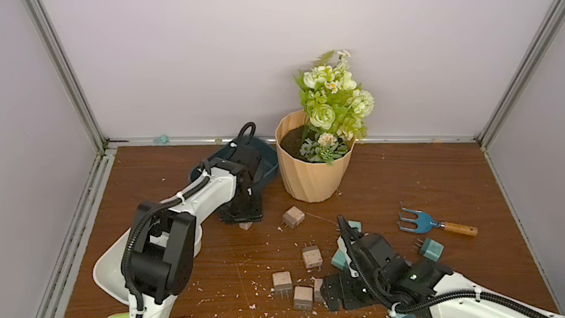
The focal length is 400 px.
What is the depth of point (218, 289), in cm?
93.4
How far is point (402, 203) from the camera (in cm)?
106.2
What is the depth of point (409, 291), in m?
0.586
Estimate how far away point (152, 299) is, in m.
0.606
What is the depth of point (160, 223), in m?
0.637
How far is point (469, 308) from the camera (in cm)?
53.2
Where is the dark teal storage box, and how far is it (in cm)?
(267, 154), 112.7 cm
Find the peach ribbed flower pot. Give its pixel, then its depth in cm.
(308, 181), 99.1 cm
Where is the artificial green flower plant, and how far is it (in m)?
(337, 108), 0.921 m
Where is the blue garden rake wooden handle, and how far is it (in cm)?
(425, 222), 104.7 cm
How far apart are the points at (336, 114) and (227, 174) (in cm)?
30.9
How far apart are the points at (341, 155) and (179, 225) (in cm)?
49.2
